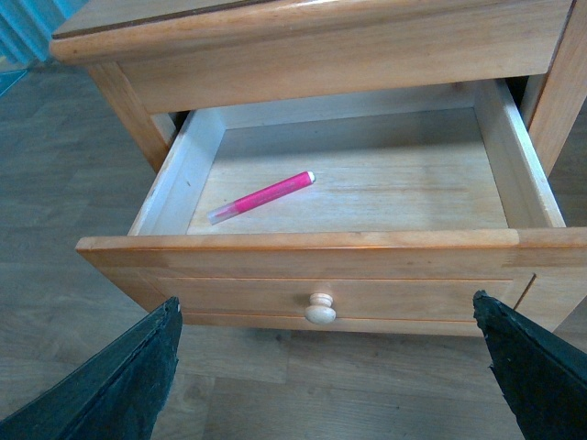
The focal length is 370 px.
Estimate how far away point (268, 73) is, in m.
0.33
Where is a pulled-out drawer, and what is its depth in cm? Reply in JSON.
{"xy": [304, 239], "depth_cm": 24.7}
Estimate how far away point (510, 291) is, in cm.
25.9
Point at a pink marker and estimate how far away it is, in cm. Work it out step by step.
Location: (262, 198)
Edge pixels: (209, 218), (313, 175)
Apparent size = √((313 − 209)² + (218 − 175)²) = 113 px
Real size ≈ 12.9 cm
Distance = focal length × real size / apparent size = 370 × 12.9 / 113 = 42.2 cm
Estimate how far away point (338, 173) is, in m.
0.43
